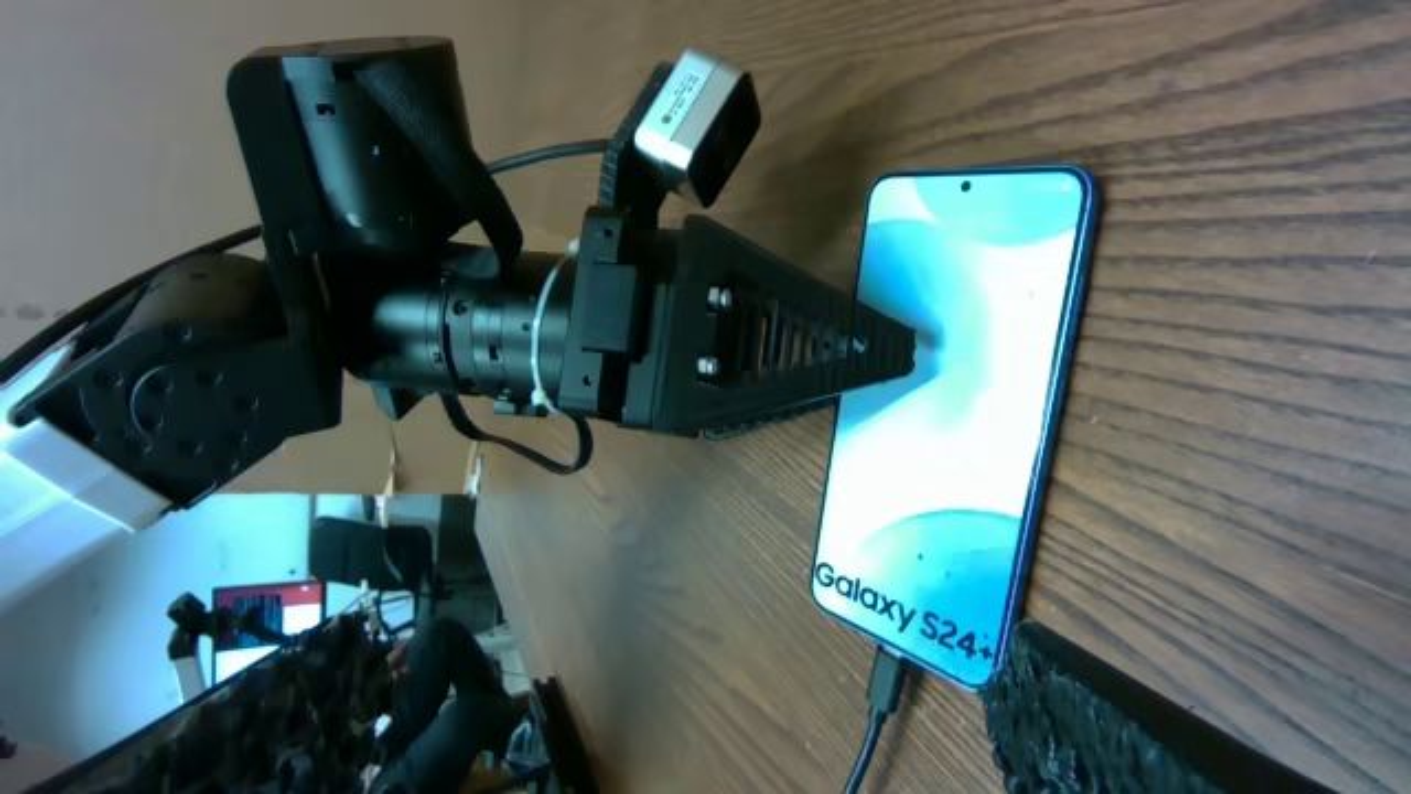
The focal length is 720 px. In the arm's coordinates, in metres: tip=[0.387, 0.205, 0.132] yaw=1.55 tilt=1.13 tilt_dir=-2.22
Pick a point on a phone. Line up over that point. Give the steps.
Phone: pixel (977, 234)
Where the gripper would land: (1234, 586)
Gap right in the image ≈ -0.059 m
Gap up in the image ≈ 0.103 m
Image right, in the arm's axes = (cos(yaw), sin(yaw)) = (cos(1.55), sin(1.55)) = (0.021, 1.000)
Image up, in the arm's axes = (-sin(yaw), cos(yaw)) = (-1.000, 0.021)
Move = gap right × image right + gap up × image up = -0.059 × (0.021, 1.000) + 0.103 × (-1.000, 0.021) = (-0.104, -0.057) m
New position = tip + move = (0.387, 0.205) + (-0.104, -0.057) = (0.283, 0.148) m
Length of the move = √((-0.104)² + (-0.057)²) = 0.119 m
Lined up to begin with (within 0.02 m)? 0.119 ≥ 0.02, so no
